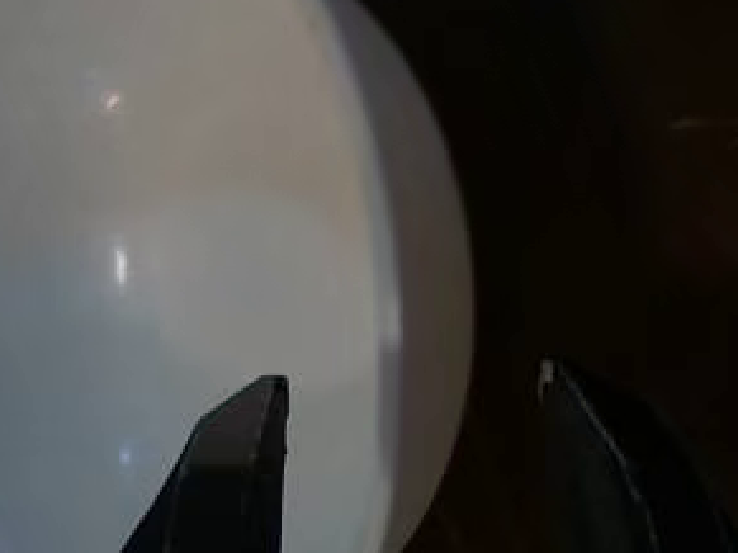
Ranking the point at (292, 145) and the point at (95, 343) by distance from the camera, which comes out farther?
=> point at (95, 343)
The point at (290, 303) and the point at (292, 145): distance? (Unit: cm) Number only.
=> 2.7
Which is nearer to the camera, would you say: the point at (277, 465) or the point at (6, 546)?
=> point at (277, 465)
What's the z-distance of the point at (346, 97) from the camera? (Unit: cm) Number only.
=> 11.4
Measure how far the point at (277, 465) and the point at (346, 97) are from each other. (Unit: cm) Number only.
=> 4.2
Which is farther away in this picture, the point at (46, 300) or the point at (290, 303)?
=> point at (46, 300)
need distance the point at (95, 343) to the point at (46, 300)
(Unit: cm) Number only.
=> 1.3
